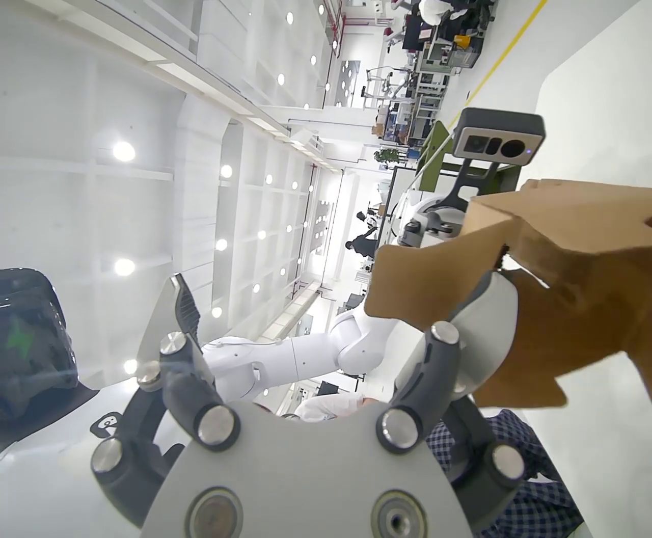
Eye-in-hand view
Q: Say the depth of pixel <82, 50>.
1) 9.91 meters
2) 5.10 meters
3) 2.62 meters
A: 3)
Q: Could you check which is nearer to the camera, pixel <345, 503> or pixel <98, 18>?
1) pixel <345, 503>
2) pixel <98, 18>
A: 1)
Q: Next: pixel <281, 116> or pixel <120, 83>, which is closer to the camera?
1) pixel <281, 116>
2) pixel <120, 83>
A: 2)
Q: Would pixel <244, 55> be more than 2 meters from the camera in this shot?
1) Yes
2) No
A: 1)
Q: I need to know if pixel <337, 39> is closer than 3 meters to the camera.
1) No
2) Yes
A: 1)
Q: Length of the straight line joining pixel <120, 83> and pixel <345, 503>?
1) 4.73 meters
2) 10.08 meters
A: 1)
